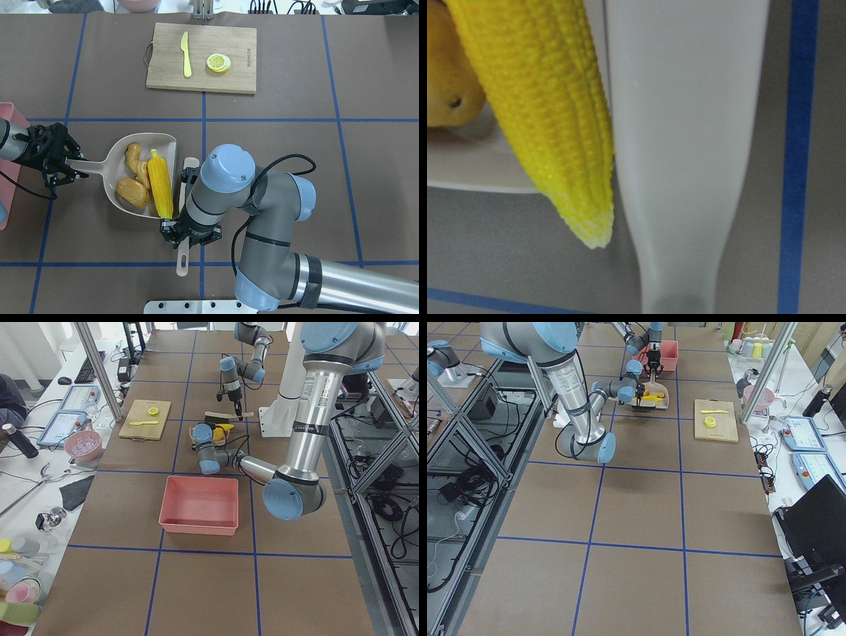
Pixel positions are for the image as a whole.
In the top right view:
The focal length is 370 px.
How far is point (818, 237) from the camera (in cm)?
17.7
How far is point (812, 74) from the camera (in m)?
0.155
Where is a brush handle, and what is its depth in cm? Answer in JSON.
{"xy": [687, 134], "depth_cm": 9.6}
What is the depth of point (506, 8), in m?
0.111
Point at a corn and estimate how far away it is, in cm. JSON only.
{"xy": [535, 101], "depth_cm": 12.2}
